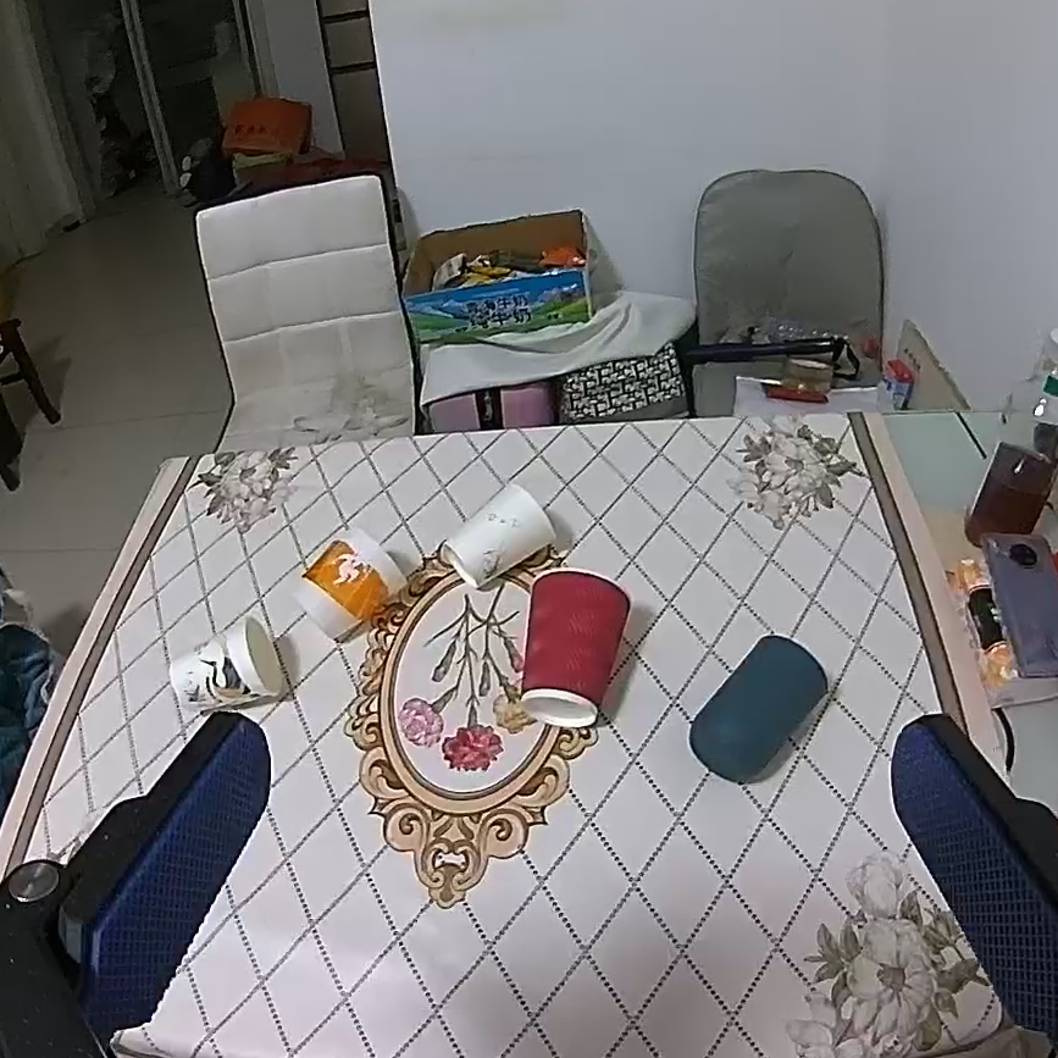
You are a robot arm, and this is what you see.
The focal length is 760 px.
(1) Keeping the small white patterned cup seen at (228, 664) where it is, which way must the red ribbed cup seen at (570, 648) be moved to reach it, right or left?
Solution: Left
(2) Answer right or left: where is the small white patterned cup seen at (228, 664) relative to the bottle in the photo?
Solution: Left
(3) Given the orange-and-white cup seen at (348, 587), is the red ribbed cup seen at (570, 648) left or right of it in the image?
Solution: Right
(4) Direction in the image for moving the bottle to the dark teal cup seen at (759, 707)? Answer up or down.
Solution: Down
